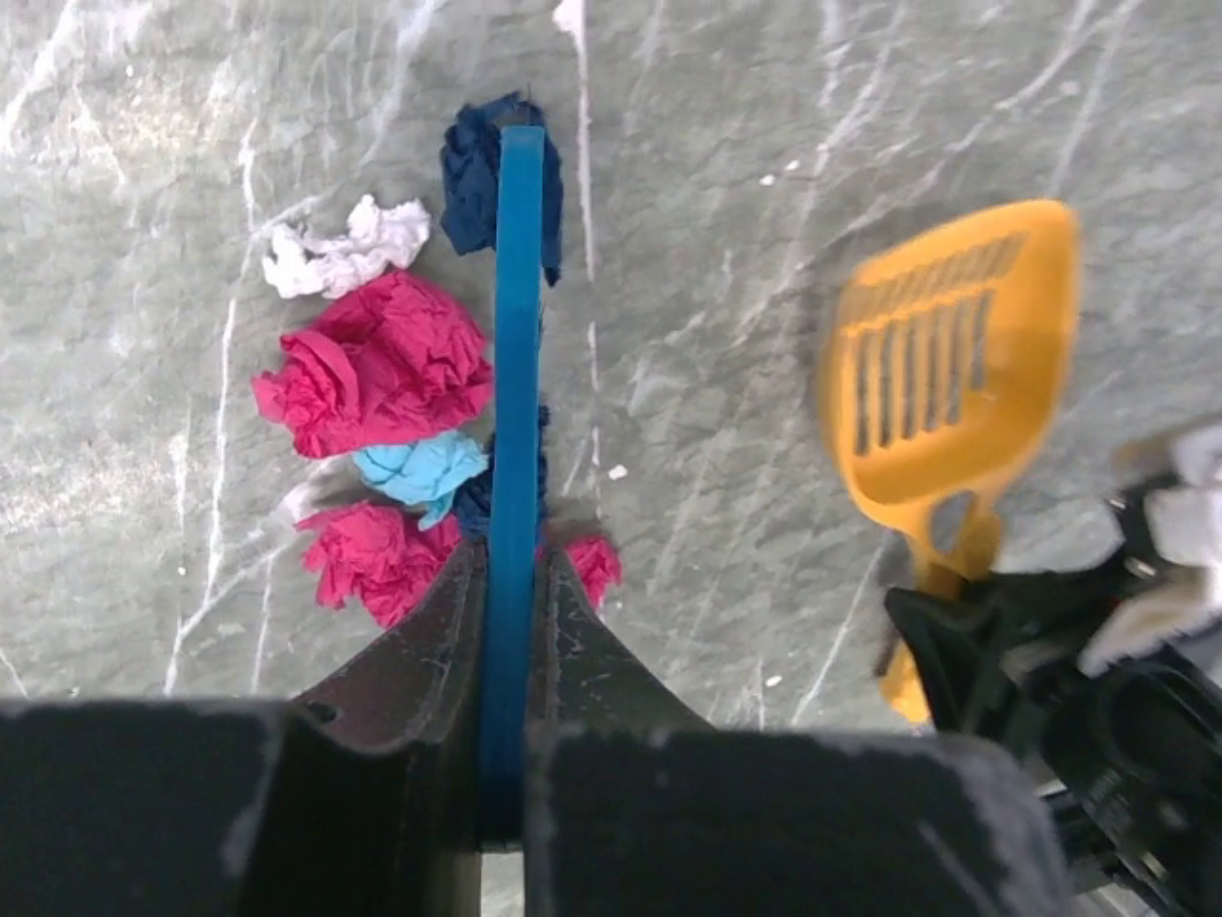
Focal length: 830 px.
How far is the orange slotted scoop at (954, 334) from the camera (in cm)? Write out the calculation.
Real span ≈ 12.9 cm
Edge pixels: (884, 524), (1003, 206)
Apparent span = √((1003 − 884)² + (524 − 206)²) = 340 px
Distance = focal length × real span / apparent span = 830 × 12.9 / 340 = 31.5 cm
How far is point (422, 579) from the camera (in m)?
0.295
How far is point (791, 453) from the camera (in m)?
0.345
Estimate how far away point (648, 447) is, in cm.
32.6
